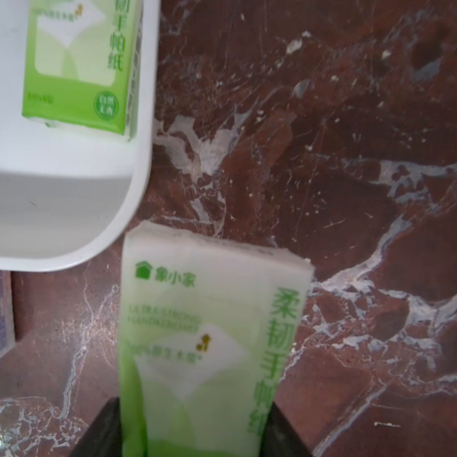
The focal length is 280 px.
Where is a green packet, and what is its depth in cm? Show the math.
Position in the image: (212, 299)
Edge pixels: (118, 347), (279, 380)
Size in the image = sqrt((279 - 118)^2 + (380 - 347)^2) = 164 px
True size: about 4.6 cm
Depth = focal length * true size / size in the image = 280 * 4.6 / 164 = 7.9 cm
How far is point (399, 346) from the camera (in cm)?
18.9
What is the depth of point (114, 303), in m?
0.192
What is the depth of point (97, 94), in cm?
14.2
